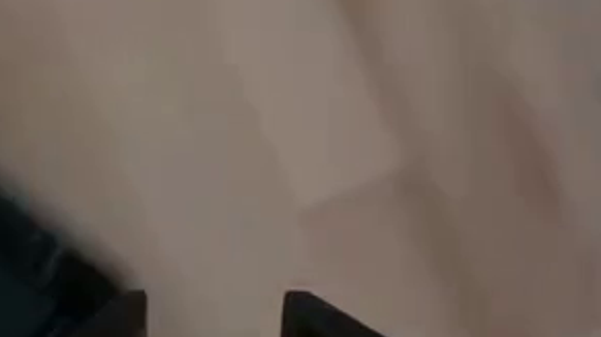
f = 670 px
I'd like the distance from the camera to the surface at (440, 67). Measure in inches.
The distance between the lens and the surface at (440, 67) is 10.3 inches.

What's the distance to the surface at (232, 172) from the camera position, in inches?
From the lens, the surface at (232, 172) is about 9.1 inches away.

What is the distance between the camera and the surface at (34, 335), in inches?
The z-distance from the camera to the surface at (34, 335) is 8.0 inches.

What distance separates the surface at (304, 170) from the camera, in inches?
Relative to the camera, the surface at (304, 170) sits at a depth of 9.4 inches.

How far away from the viewer does the surface at (100, 25) sit, in inches?
Along the camera's viewing axis, the surface at (100, 25) is 9.1 inches out.

The surface at (440, 67) is how far from the surface at (34, 335), in inches?
The estimated distance from the surface at (440, 67) to the surface at (34, 335) is 6.8 inches.

Give the depth of the surface at (345, 298) relative to the camera. Measure in inches.
The surface at (345, 298) sits 9.1 inches from the camera.

Determine the distance from the surface at (304, 170) to the surface at (100, 25). Measure in inches.
The actual distance between the surface at (304, 170) and the surface at (100, 25) is close to 3.5 inches.

